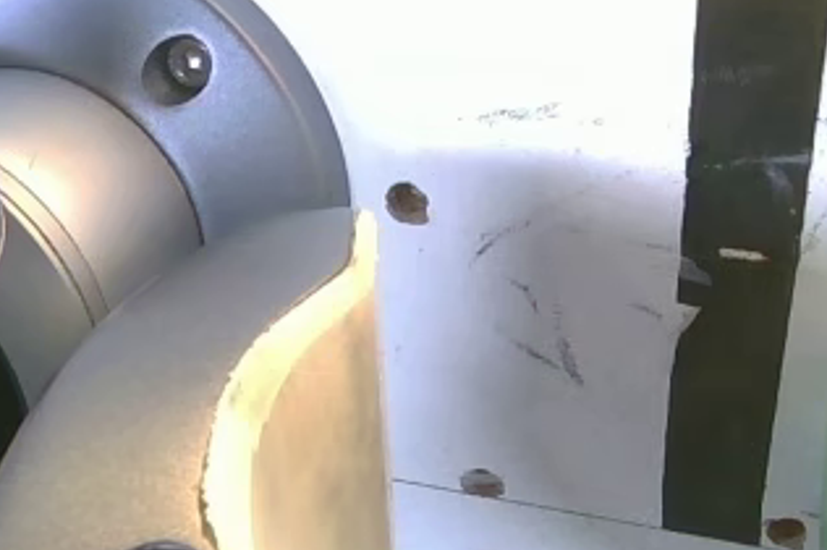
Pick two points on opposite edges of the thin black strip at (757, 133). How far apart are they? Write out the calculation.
True size ≈ 2.0 cm
Opposite edges: (690, 125), (812, 140)
Apparent size = √((812 − 690)² + (140 − 125)²) = 123 px
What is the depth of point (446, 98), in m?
0.189
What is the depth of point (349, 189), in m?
0.207
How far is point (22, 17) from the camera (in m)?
0.188
